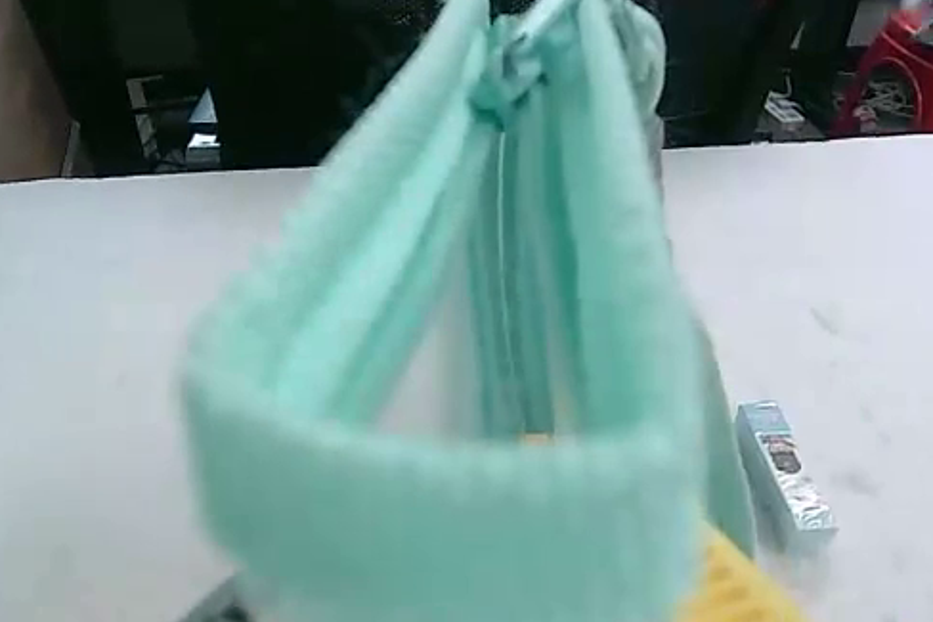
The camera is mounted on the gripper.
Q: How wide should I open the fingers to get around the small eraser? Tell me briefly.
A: Just about 0.020 metres.
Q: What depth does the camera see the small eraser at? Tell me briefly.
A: Approximately 0.303 metres.
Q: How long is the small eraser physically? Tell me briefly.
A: Looks like 0.059 metres.
